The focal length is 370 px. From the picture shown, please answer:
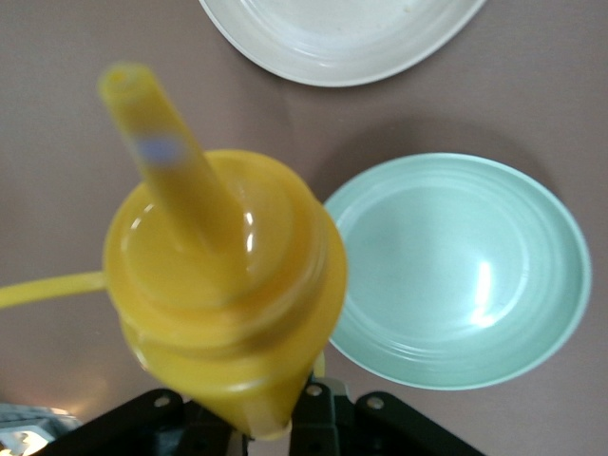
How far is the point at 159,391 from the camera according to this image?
0.370 ft

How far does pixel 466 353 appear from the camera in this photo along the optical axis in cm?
30.4

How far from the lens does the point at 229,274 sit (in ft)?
0.27

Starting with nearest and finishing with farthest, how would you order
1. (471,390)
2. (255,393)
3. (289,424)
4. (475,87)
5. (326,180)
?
(255,393), (289,424), (475,87), (326,180), (471,390)

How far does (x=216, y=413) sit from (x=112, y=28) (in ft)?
0.99

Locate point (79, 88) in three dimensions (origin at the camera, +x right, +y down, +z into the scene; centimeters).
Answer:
(-19.4, -12.0, 31.1)

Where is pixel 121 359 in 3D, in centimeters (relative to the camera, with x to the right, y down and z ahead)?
(-22.8, 16.0, 44.9)

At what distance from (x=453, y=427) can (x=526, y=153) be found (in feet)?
0.88

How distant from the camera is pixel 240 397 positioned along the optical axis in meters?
0.10

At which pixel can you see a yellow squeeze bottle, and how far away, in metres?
[223, 285], 0.079 metres

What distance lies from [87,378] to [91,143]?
33.0 centimetres

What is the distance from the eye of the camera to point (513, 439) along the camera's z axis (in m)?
0.34

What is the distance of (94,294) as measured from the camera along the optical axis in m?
0.41

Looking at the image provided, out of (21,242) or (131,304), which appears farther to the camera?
(21,242)

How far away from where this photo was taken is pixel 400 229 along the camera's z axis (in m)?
0.28

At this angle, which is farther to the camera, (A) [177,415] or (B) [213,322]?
(A) [177,415]

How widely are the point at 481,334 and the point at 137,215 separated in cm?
29.3

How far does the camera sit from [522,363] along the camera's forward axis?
10.94 inches
